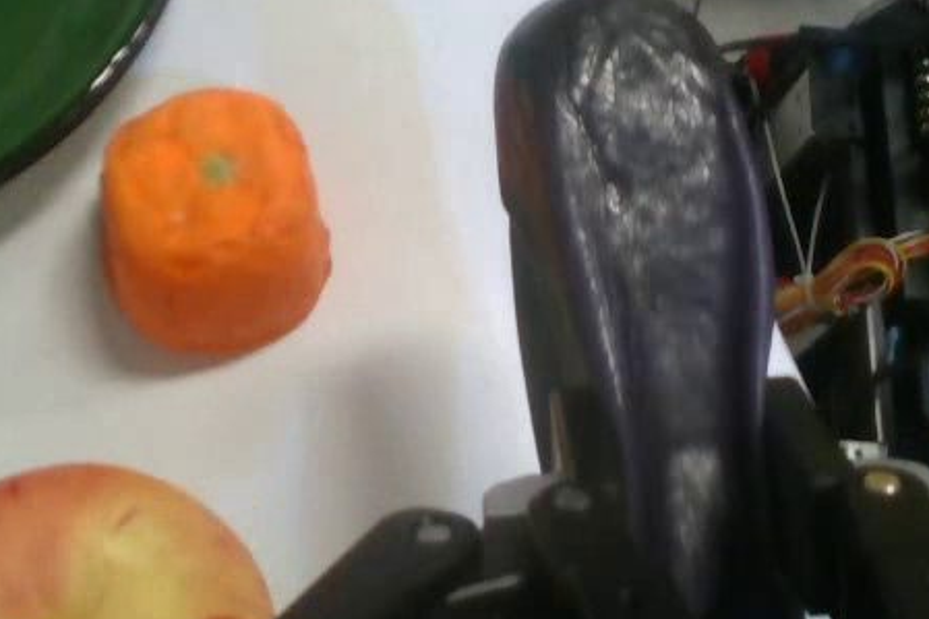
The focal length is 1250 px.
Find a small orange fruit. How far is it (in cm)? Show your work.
Position in the image: (214, 220)
Edge pixels: (176, 97), (244, 353)
Apparent size = √((244 - 176)² + (353 - 97)²) = 265 px
Real size ≈ 6.7 cm
Distance from the camera = focal length × real size / apparent size = 1250 × 6.7 / 265 = 31.6 cm
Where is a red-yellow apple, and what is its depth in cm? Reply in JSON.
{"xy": [54, 605], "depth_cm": 23.3}
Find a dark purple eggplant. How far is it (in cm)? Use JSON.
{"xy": [648, 286], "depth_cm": 17.4}
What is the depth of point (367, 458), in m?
0.32
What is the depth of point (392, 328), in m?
0.34
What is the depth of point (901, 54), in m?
0.68
